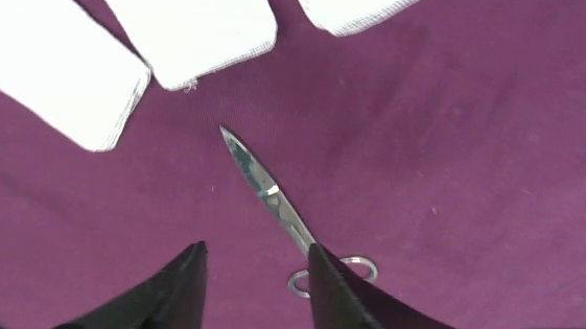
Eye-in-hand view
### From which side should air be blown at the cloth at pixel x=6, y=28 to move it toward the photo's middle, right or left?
Left.

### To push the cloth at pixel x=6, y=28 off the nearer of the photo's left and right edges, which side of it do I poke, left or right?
Right.

